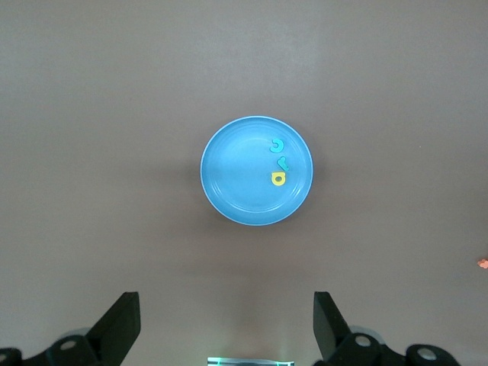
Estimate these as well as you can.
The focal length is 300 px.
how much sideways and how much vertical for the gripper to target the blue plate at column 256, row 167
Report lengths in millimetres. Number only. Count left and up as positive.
[-28, +64]
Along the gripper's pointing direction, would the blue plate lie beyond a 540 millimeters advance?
nope
